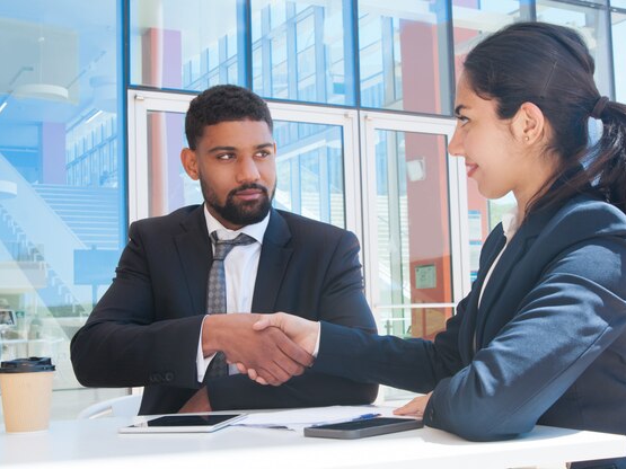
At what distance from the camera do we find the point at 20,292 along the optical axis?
5792mm

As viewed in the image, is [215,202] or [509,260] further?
[215,202]

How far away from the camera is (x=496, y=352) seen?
50.1 inches

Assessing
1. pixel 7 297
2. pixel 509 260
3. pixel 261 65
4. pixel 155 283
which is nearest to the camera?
pixel 509 260

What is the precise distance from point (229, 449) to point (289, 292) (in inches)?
41.5

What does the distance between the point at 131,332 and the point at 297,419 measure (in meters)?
0.61

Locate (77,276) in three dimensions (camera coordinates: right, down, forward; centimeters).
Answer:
(-165, 30, 596)

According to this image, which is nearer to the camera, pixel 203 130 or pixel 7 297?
pixel 203 130

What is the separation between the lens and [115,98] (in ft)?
20.8

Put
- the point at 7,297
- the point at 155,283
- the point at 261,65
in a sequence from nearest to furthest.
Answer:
the point at 155,283 → the point at 7,297 → the point at 261,65

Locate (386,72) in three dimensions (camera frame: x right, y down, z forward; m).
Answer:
(0.67, -1.47, 7.76)

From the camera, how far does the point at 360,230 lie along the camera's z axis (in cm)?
721

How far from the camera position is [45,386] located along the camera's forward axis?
1.59 m

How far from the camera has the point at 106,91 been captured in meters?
6.31

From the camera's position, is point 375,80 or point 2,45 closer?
point 2,45

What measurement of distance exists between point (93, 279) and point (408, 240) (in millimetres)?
2805

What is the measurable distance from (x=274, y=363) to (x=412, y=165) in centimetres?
583

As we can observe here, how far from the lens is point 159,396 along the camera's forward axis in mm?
2148

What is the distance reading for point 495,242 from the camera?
6.08 feet

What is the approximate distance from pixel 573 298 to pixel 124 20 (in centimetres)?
581

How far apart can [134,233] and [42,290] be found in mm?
3738

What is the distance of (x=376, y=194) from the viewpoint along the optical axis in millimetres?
7307

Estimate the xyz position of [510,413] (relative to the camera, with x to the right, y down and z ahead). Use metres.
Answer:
(0.29, 0.26, 1.24)
